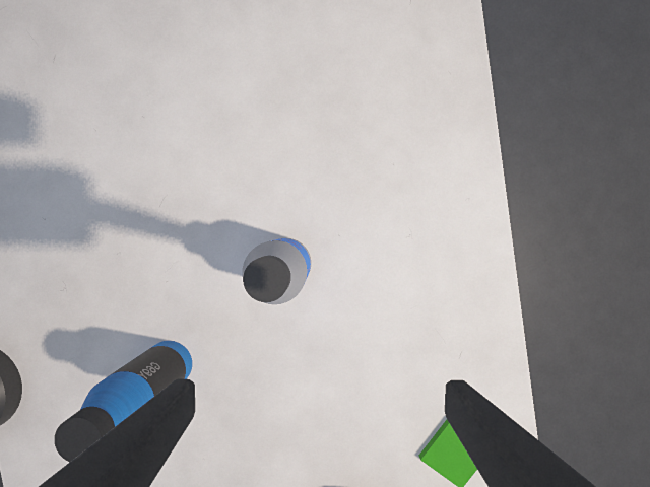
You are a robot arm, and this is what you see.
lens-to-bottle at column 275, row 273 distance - 8 inches.
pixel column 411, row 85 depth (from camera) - 12 inches.
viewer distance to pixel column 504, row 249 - 12 inches.
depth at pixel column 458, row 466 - 12 inches.
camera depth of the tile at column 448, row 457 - 12 inches.
